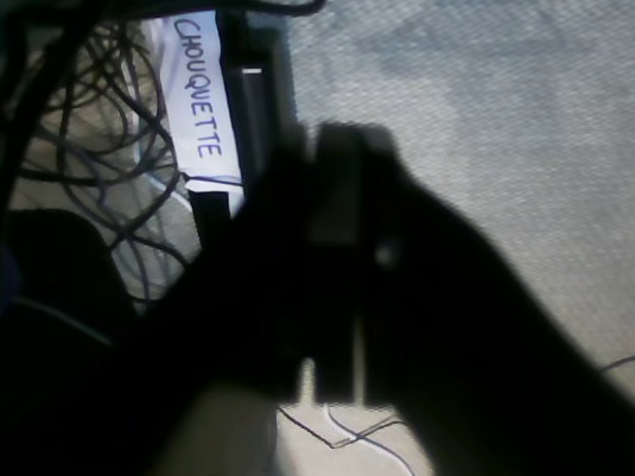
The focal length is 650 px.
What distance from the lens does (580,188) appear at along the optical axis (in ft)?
1.83

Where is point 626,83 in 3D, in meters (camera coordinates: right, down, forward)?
(0.244, -0.122, 0.500)

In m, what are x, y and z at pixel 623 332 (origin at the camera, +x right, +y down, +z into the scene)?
(0.311, 0.096, 0.650)

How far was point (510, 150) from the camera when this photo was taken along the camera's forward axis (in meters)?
0.54

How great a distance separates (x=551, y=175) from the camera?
0.55m

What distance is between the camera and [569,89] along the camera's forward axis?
19.96 inches

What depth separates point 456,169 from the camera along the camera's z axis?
553 millimetres

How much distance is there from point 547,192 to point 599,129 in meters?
0.07

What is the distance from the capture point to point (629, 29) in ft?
1.56

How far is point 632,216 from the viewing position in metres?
0.57

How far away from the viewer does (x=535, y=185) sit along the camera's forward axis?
1.830 feet

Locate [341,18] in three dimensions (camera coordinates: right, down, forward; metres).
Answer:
(0.018, -0.166, 0.486)

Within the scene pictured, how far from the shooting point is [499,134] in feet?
1.75
